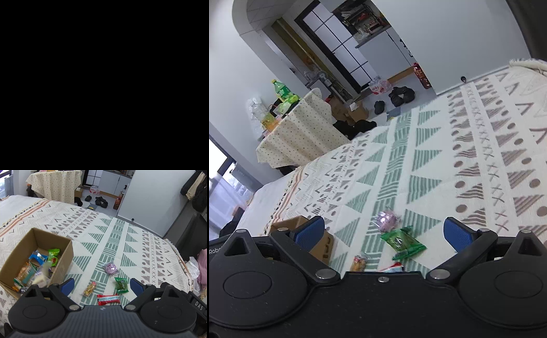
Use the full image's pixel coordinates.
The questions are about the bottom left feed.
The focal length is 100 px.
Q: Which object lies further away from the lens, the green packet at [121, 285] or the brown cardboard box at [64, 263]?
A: green packet
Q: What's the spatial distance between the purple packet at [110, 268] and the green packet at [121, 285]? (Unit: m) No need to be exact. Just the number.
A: 0.07
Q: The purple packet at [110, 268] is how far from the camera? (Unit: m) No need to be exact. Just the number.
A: 0.31
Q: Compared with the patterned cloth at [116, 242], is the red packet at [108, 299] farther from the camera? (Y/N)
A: N
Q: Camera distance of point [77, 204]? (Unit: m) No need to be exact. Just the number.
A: 1.38
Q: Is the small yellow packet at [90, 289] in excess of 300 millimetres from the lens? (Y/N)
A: N
